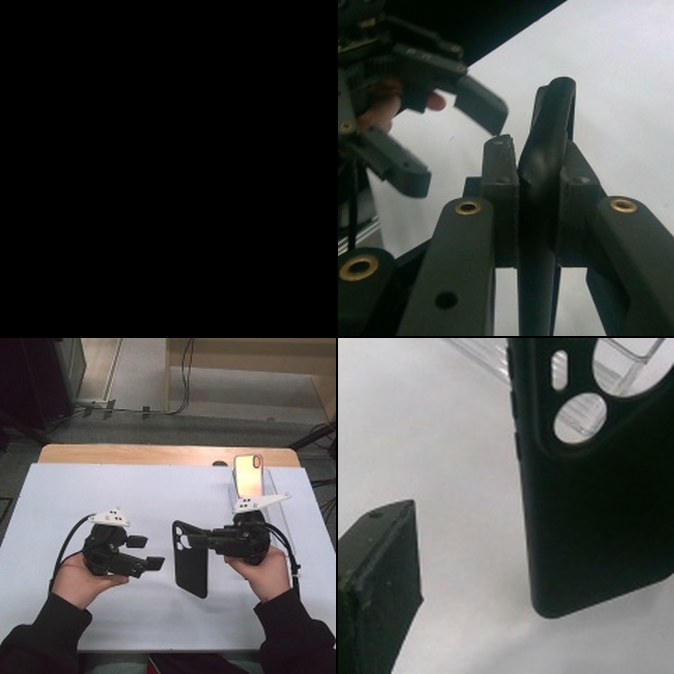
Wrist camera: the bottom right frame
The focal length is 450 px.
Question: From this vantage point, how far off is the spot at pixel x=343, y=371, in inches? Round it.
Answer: 12 inches or so.

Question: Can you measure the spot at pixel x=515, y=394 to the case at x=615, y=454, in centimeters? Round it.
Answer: It's about 4 centimeters.

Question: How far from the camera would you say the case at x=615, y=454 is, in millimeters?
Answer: 151 millimeters or so.

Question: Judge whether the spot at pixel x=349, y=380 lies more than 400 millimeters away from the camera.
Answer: No.

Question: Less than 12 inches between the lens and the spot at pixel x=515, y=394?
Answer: Yes.

